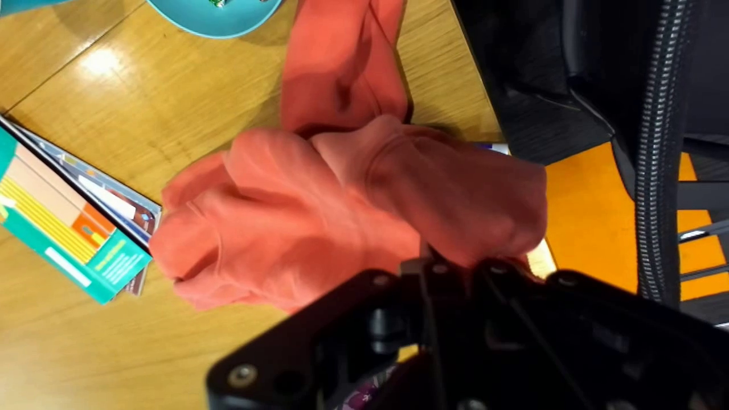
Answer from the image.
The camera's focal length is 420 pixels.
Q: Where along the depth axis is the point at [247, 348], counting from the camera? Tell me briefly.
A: Maybe 9.3 cm.
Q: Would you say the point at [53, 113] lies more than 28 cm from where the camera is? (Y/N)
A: Y
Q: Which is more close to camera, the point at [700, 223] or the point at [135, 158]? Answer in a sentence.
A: The point at [135, 158] is closest.
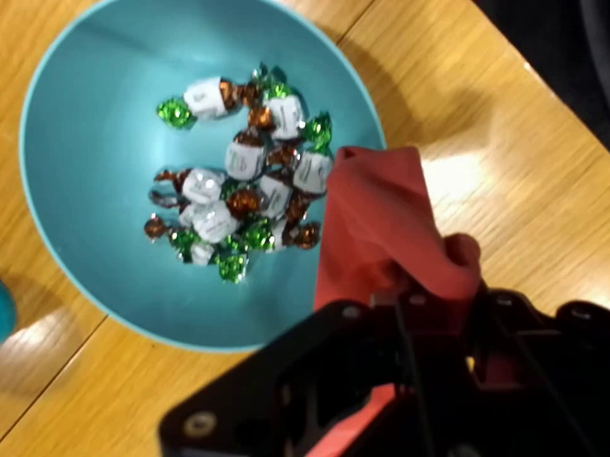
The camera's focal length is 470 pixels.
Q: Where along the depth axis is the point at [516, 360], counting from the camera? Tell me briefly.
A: Maybe 9.6 cm.
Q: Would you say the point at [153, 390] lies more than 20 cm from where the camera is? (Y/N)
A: Y
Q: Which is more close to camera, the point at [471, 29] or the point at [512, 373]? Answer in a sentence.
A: The point at [512, 373] is closest.
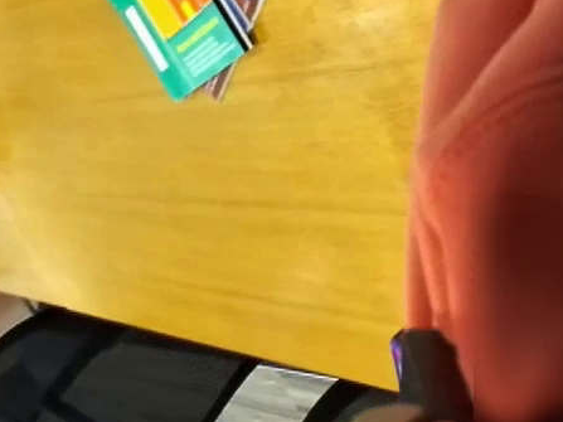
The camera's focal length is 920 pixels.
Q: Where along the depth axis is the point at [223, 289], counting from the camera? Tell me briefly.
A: Maybe 139.4 cm.
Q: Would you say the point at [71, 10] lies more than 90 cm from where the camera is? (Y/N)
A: Y
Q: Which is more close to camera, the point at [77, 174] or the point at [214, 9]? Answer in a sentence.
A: The point at [214, 9] is closest.
